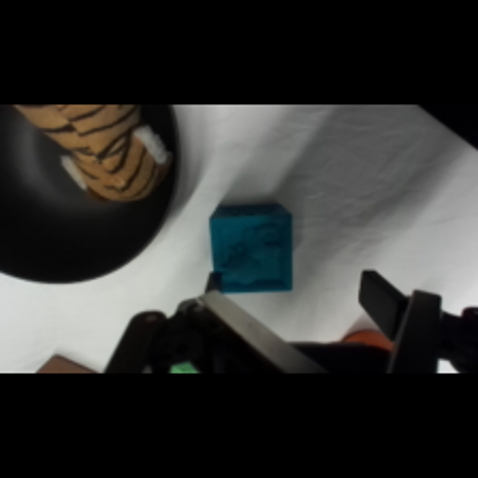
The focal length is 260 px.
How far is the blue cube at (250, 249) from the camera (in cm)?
17.8
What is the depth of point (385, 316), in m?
0.123
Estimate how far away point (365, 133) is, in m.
0.207
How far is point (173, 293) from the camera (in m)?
0.241
